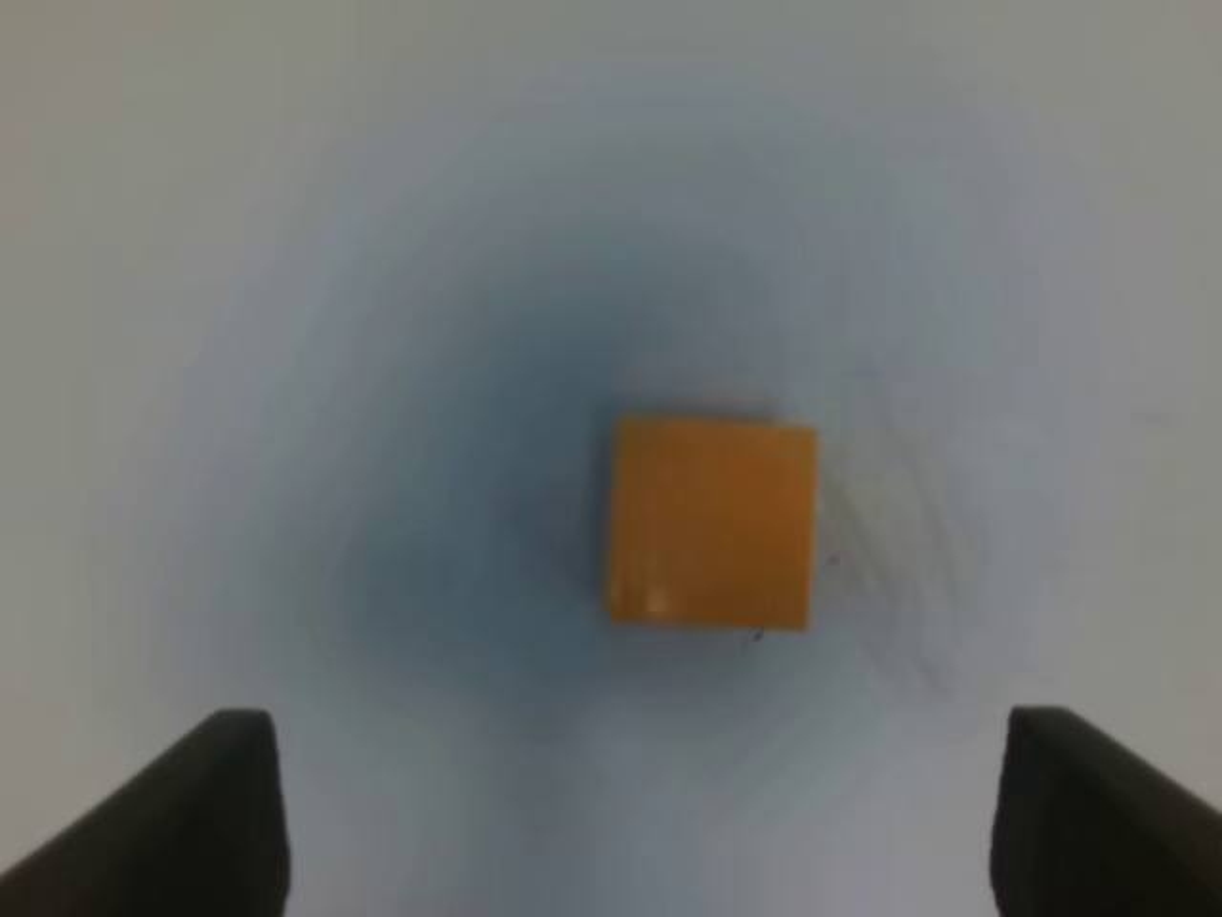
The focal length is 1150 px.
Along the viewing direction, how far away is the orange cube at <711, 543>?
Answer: 22.7 cm
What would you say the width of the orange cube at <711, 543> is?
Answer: 4.0 cm
